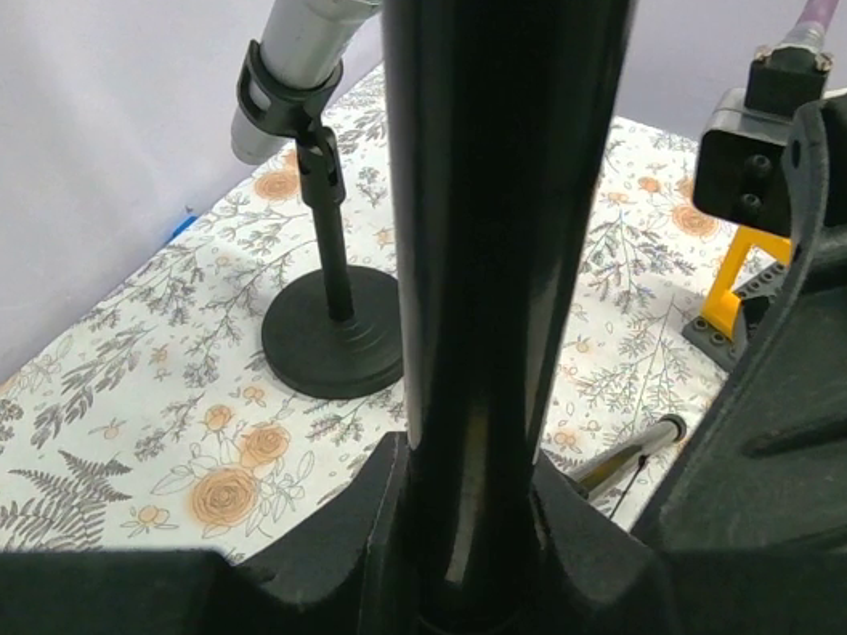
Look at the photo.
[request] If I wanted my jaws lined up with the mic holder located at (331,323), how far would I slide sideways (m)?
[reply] left by 0.099 m
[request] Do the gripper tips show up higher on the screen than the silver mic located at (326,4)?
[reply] nope
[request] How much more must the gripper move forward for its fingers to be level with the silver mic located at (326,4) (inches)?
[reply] 7.1 in
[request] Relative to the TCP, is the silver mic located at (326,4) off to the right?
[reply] nope
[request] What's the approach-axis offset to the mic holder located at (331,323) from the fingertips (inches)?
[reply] 9.4 in
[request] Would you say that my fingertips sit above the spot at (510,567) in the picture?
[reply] yep
